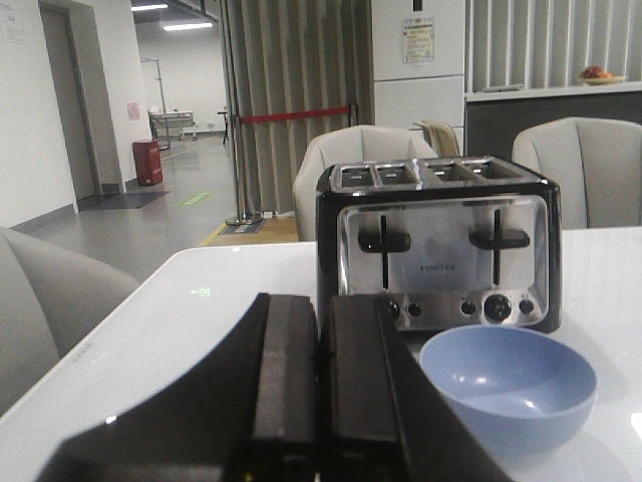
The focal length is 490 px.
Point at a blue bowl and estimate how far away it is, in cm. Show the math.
Pixel: (508, 387)
Edge pixels: (471, 327), (566, 441)
Apparent size = √((566 − 471)² + (441 − 327)²) = 148 px
Actual size ≈ 12.9 cm
Depth = focal length × actual size ÷ apparent size = 490 × 12.9 ÷ 148 = 42.7 cm
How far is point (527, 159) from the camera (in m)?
1.351
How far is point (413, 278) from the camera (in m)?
0.527
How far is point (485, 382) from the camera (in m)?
0.450
